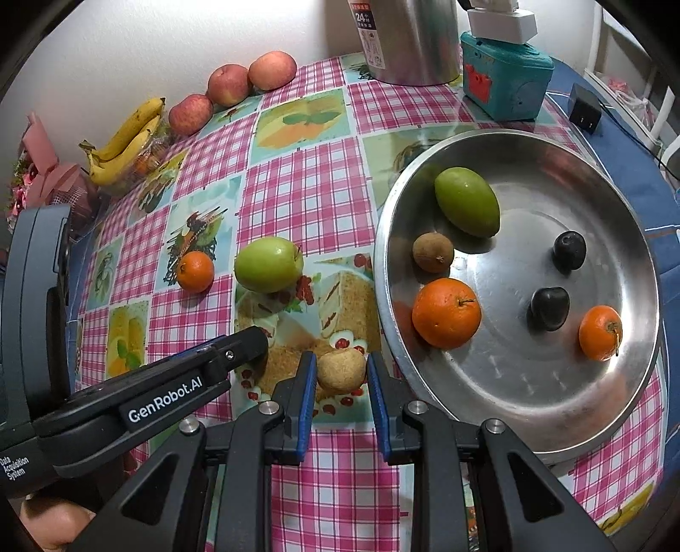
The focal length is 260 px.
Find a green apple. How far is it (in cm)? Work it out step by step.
Position in the image: (270, 263)
Edge pixels: (269, 236), (269, 292)
Apparent size = 292 - 236 = 56 px
Actual size ~ 3.8 cm
Distance = focal length * actual size / apparent size = 260 * 3.8 / 56 = 17.6 cm
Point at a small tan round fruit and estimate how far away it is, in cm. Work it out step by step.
Position in the image: (433, 250)
Edge pixels: (418, 237), (448, 267)
Apparent size = sqrt((448 - 418)**2 + (267 - 237)**2) = 42 px
Actual size ~ 2.6 cm
Distance = focal length * actual size / apparent size = 260 * 2.6 / 42 = 16.1 cm
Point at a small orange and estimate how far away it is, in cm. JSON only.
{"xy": [447, 313], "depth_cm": 12.5}
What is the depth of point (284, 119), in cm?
26.1
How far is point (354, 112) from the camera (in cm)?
23.5
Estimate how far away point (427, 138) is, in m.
0.20
